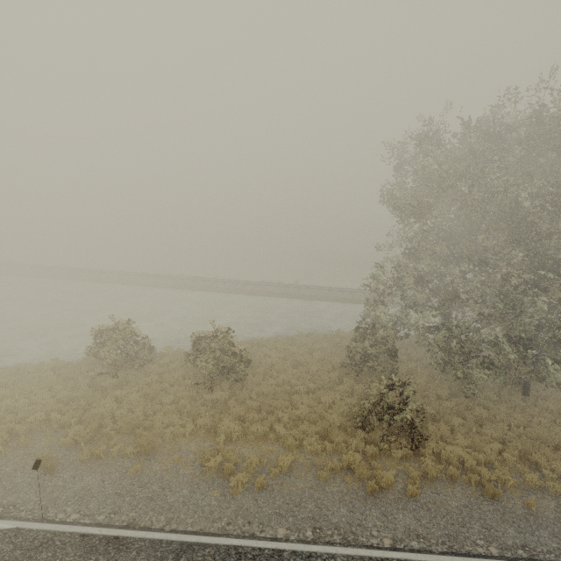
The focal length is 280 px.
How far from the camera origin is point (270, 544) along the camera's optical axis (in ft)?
24.5

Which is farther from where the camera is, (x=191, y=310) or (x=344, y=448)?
(x=191, y=310)

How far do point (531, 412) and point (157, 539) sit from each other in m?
17.3

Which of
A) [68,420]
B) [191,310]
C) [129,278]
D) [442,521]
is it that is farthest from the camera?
[129,278]

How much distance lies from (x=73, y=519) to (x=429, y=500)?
35.5 ft

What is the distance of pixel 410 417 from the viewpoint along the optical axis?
10.9m

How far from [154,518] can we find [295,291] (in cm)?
2941

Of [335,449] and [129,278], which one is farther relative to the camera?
[129,278]

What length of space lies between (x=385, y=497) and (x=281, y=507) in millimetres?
3449

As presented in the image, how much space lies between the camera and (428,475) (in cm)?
994

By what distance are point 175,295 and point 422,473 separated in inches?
1174

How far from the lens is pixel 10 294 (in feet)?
101

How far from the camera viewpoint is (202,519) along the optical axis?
8148mm

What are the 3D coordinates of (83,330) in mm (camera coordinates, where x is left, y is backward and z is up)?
(15391, -21938, -3873)

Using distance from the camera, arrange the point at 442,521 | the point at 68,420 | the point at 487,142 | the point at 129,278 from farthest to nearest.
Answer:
the point at 129,278 → the point at 487,142 → the point at 68,420 → the point at 442,521

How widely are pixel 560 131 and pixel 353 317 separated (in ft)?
66.7

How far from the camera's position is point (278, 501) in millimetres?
8828

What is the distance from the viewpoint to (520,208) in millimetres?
12688

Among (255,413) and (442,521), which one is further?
(255,413)

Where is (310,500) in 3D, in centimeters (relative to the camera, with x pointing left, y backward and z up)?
(-96, -892, -701)

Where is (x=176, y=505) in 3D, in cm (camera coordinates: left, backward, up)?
(315, -851, -682)

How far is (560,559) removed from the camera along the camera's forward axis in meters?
7.71

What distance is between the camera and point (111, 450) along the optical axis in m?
9.96
